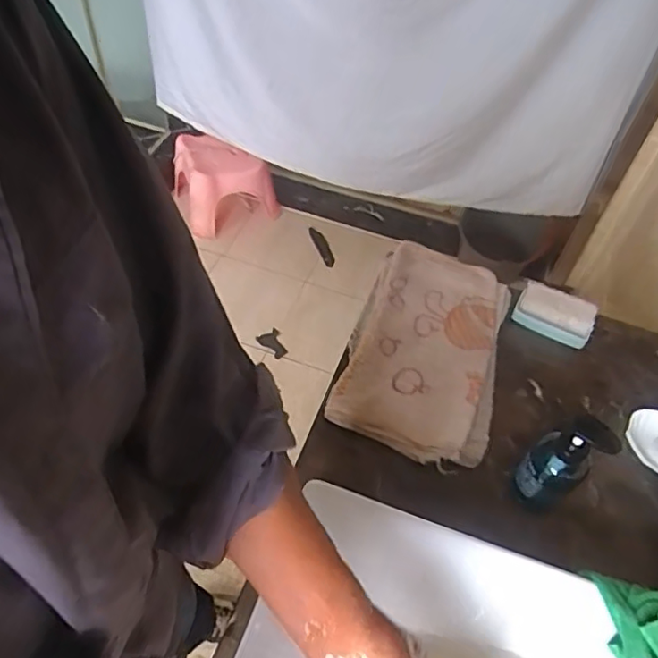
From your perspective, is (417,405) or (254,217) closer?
(417,405)

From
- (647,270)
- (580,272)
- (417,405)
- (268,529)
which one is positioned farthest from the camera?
(580,272)

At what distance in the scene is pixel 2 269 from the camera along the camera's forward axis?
193mm

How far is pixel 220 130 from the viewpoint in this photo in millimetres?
2163

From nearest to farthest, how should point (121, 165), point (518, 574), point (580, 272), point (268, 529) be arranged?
1. point (121, 165)
2. point (268, 529)
3. point (518, 574)
4. point (580, 272)

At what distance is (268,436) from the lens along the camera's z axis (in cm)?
39.2

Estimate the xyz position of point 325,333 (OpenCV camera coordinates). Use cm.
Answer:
(-1.2, 1.9, 215.9)

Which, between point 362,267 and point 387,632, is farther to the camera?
point 362,267

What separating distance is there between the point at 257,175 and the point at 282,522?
2142mm

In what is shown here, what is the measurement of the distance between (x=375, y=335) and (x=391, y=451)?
0.622ft

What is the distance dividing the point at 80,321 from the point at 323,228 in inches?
87.99

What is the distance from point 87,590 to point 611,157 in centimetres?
246.8

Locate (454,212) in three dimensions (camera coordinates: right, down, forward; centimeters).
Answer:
(57.0, -52.9, 259.9)

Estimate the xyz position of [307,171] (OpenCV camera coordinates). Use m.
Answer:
(-0.079, -0.594, 2.157)

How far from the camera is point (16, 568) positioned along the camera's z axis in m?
0.204

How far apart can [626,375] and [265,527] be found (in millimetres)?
744

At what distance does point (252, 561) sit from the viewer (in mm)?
433

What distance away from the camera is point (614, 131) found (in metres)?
2.164

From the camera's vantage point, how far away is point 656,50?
193.6cm

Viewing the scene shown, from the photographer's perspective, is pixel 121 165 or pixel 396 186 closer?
pixel 121 165

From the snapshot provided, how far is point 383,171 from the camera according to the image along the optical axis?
2.102 m

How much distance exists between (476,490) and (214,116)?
5.967 ft

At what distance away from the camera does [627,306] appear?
5.862ft
